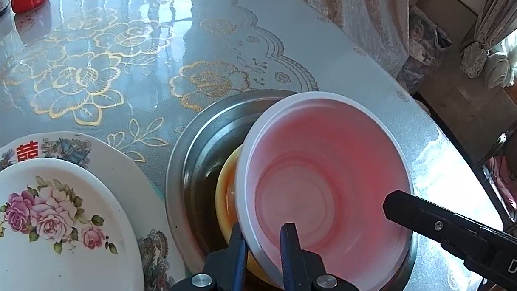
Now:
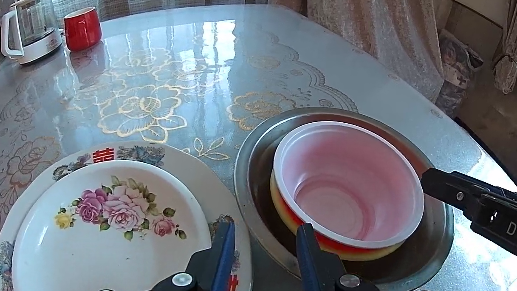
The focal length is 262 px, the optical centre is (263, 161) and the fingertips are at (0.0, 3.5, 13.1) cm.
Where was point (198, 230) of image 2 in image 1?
[125, 243]
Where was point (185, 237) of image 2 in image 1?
[115, 251]
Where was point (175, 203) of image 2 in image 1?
[102, 210]
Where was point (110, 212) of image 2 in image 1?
[38, 219]
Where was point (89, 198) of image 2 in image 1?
[16, 202]
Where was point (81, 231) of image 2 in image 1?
[12, 242]
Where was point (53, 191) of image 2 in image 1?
out of view
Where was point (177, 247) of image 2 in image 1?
[108, 263]
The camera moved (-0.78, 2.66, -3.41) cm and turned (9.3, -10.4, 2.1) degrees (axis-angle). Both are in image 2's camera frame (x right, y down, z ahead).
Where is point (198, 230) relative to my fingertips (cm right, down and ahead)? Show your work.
In image 1: (125, 243)
Lens distortion: too large to triangulate
Depth by eye: about 15.8 cm
Right of the camera: about -4.1 cm
Down from the camera: about 4.3 cm
From the fingertips = (right, down, depth) - fingertips = (-4.1, 4.3, 15.8) - (0.0, 3.5, 13.1) = (-4.1, 0.8, 2.7) cm
If I closed now, would that point be between the fingertips? no
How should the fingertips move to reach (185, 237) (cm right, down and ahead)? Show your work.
In image 1: (115, 251)
Lens distortion: too large to triangulate
Depth by eye: about 16.9 cm
Right of the camera: about -5.4 cm
Down from the camera: about 5.2 cm
From the fingertips = (right, down, depth) - fingertips = (-5.4, 5.2, 16.9) - (0.0, 3.5, 13.1) = (-5.4, 1.7, 3.8) cm
If I closed now, would that point be between the fingertips? no
